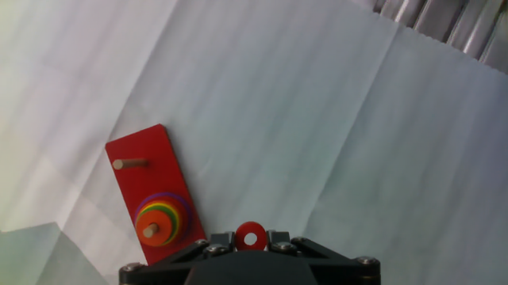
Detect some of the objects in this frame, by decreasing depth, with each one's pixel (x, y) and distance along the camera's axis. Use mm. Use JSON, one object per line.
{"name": "red wooden peg board", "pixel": [162, 174], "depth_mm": 348}
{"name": "orange ring", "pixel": [162, 219], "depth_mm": 304}

